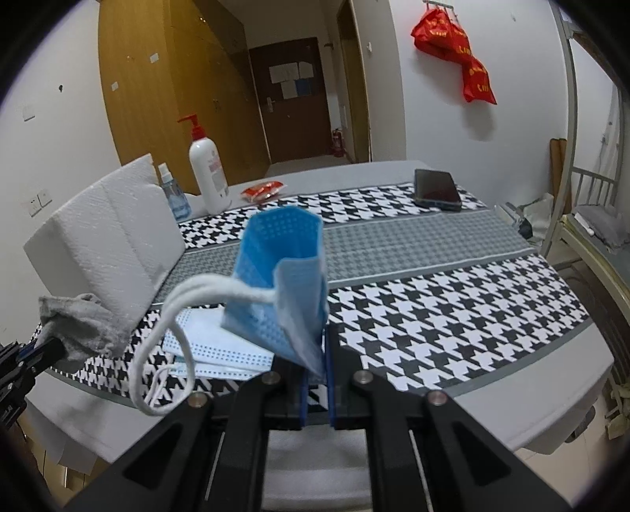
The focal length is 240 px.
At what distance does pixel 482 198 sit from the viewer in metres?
1.330

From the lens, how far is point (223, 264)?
0.292 meters

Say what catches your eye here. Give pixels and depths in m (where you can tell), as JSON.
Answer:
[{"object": "mask underneath", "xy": [221, 355], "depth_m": 0.121}, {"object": "blue mask", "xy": [282, 284]}]

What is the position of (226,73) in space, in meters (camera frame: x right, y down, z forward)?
(-0.909, -1.994, 1.742)

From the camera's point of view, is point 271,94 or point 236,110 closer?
point 236,110

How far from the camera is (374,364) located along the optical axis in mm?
163

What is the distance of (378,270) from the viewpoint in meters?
0.241

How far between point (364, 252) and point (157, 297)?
10.32 inches

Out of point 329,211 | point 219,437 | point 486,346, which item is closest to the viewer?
point 219,437

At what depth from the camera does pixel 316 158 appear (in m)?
3.515

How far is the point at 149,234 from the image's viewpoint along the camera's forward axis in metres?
0.253

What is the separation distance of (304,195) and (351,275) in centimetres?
23.0

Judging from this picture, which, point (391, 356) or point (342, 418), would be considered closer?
point (342, 418)

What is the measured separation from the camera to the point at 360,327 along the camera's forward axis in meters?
0.191

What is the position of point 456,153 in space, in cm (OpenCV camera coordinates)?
(85.2, -69.6, 115.5)

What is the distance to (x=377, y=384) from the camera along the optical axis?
0.073 meters

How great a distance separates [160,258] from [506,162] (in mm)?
1888

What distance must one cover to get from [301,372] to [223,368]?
0.061m
